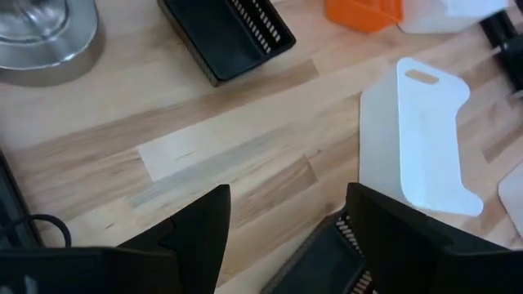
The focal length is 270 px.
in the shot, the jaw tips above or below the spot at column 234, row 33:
below
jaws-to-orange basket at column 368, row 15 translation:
14.7 cm to the right, then 11.1 cm up, then 35.0 cm forward
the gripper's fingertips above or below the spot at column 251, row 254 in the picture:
above
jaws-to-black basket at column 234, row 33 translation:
5.1 cm to the left, then 8.1 cm up, then 29.1 cm forward
